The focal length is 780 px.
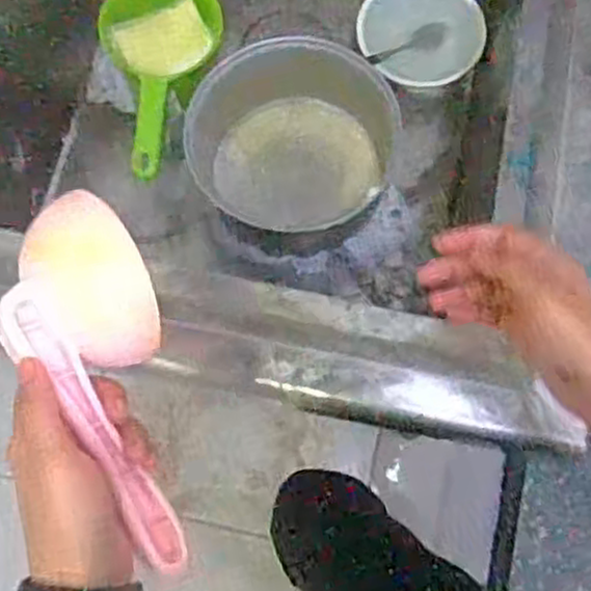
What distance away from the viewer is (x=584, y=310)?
0.406m

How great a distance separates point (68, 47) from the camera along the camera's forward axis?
916mm

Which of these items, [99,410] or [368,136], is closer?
[99,410]

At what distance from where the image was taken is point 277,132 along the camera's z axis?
88.2 centimetres

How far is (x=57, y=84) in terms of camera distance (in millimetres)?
915

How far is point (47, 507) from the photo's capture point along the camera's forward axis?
35.6cm

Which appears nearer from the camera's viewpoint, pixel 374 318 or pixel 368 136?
pixel 374 318

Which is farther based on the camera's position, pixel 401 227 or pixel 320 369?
pixel 401 227

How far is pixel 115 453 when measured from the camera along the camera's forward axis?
396 mm

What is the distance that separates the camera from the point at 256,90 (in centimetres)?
86.7

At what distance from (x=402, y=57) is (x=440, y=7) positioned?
0.249 ft

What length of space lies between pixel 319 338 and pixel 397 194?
0.333 m

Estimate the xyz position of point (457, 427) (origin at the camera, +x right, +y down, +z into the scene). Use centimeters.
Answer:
(12.2, 9.8, 58.9)

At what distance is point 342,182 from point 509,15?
268 mm

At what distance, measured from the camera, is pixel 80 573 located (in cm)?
35.4

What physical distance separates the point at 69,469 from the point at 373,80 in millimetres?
627

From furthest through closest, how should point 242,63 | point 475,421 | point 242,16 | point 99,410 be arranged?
point 242,16, point 242,63, point 475,421, point 99,410

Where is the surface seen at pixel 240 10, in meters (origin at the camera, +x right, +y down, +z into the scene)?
(-0.069, -0.362, 0.979)

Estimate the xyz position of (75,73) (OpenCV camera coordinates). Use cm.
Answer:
(-25.8, -26.3, 92.5)

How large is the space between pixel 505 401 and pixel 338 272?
1.048 ft

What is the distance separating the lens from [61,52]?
2.997 feet

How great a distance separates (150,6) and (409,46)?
31.0 cm

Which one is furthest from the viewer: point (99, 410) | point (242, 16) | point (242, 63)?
point (242, 16)
